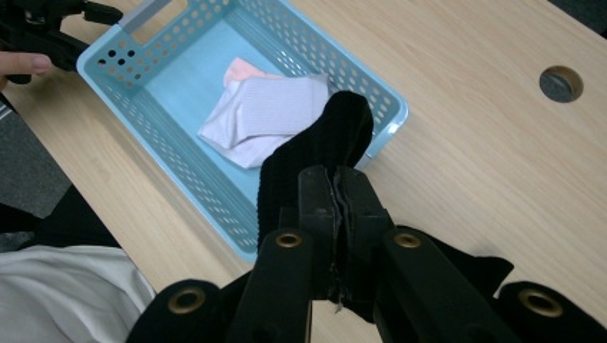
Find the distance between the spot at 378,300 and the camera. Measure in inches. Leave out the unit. 3.0
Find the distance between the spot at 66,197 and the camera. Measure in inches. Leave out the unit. 18.8
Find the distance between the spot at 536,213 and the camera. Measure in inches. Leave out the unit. 13.6
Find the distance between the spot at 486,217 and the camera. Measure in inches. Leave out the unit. 13.7
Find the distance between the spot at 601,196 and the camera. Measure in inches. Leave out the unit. 13.5
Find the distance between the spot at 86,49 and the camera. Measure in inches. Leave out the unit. 13.8
